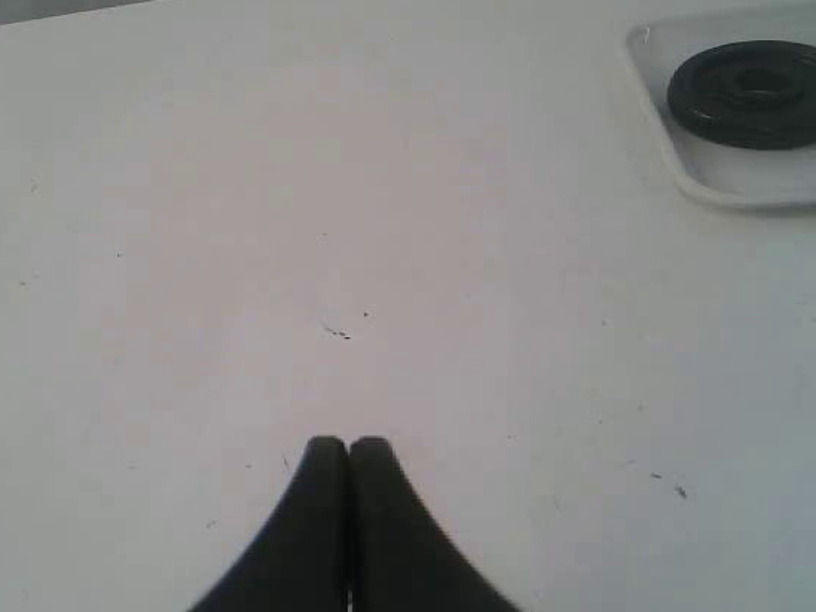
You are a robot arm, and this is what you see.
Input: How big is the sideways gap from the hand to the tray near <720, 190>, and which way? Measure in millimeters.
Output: Right by 185 millimeters.
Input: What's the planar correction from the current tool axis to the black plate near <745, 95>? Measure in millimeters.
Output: Right by 215 millimeters, up by 33 millimeters.
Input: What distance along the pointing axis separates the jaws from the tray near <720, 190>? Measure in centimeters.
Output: 25.5 centimeters.
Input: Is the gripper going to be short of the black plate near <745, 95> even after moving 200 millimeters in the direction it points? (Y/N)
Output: Y.
